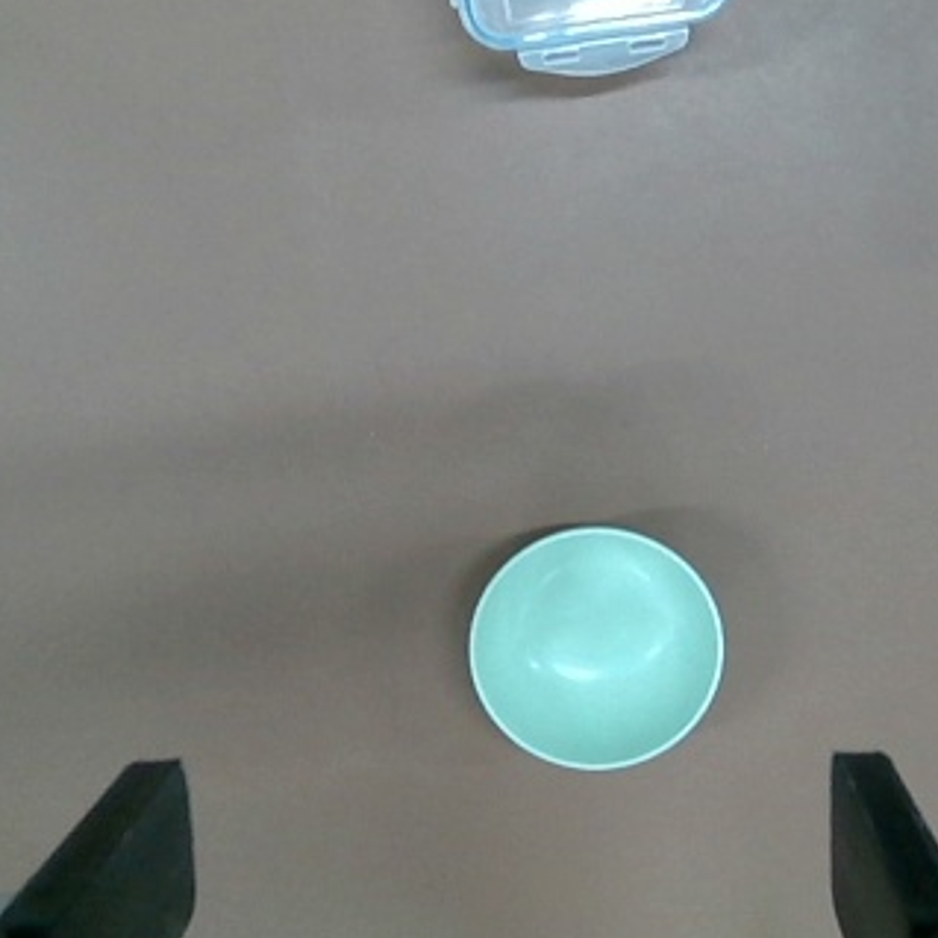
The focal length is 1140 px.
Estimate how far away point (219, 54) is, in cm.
60.2
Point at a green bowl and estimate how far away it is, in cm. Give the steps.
Location: (595, 642)
Endpoints: (471, 648), (721, 648)
Span in pixels = 721 - 471 = 250 px
True span: about 13.7 cm
Distance = focal length * true span / span in pixels = 1140 * 13.7 / 250 = 62.5 cm
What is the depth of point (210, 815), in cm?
66.7
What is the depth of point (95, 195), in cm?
61.3
